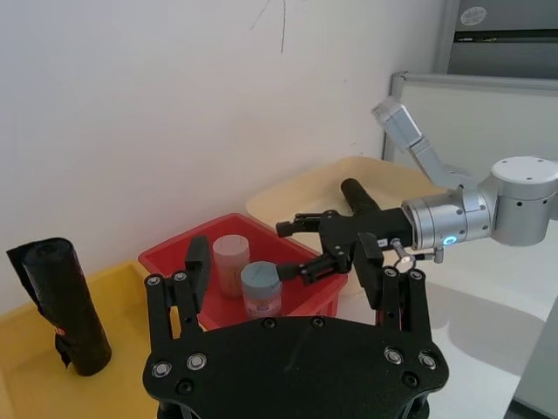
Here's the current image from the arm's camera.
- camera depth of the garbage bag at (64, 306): 14.1 inches
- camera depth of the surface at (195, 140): 21.9 inches
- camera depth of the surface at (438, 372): 4.3 inches
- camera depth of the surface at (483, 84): 30.9 inches
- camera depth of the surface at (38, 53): 14.6 inches
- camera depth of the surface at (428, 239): 14.5 inches
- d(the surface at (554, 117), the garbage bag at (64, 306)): 37.0 inches
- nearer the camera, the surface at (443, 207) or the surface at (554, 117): The surface at (443, 207)
